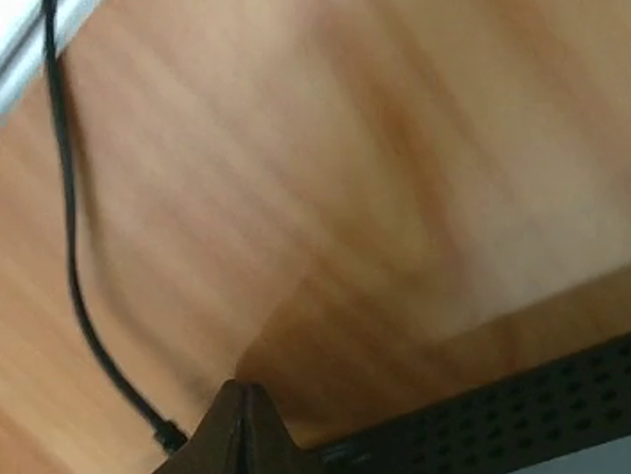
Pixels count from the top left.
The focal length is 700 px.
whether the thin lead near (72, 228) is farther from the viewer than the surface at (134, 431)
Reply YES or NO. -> NO
